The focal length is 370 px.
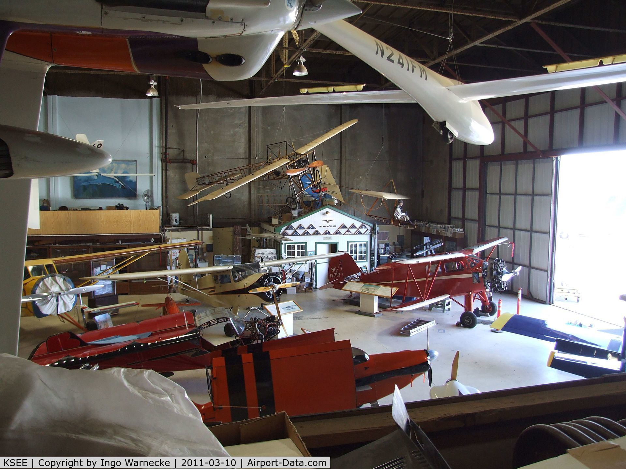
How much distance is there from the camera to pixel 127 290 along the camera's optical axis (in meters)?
13.2

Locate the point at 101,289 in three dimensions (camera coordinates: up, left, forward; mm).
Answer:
(-1568, 6044, 10688)

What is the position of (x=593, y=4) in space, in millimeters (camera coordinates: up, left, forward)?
(6858, -8341, 11133)

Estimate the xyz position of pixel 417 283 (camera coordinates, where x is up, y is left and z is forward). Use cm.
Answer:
(-132, -282, 1010)

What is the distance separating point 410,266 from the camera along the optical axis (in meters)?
9.63

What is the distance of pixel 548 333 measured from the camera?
6.50 m

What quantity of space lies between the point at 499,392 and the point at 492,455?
349 mm

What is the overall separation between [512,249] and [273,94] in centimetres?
1287

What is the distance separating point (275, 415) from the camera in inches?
54.4

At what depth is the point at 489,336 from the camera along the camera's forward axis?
30.6 ft

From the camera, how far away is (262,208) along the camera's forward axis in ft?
60.0

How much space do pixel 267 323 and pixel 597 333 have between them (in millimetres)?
5909

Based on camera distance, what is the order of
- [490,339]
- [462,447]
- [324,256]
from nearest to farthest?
[462,447] → [490,339] → [324,256]

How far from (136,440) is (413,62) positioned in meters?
4.70

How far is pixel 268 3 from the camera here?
6.57 ft

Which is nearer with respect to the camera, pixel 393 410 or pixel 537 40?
pixel 393 410

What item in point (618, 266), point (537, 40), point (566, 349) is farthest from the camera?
point (618, 266)

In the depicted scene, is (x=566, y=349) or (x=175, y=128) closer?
(x=566, y=349)

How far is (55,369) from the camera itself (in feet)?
3.42

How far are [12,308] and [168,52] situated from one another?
6.85 feet

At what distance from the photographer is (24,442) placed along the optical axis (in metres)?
0.83

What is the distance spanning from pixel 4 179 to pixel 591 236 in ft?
80.2

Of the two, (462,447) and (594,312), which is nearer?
(462,447)
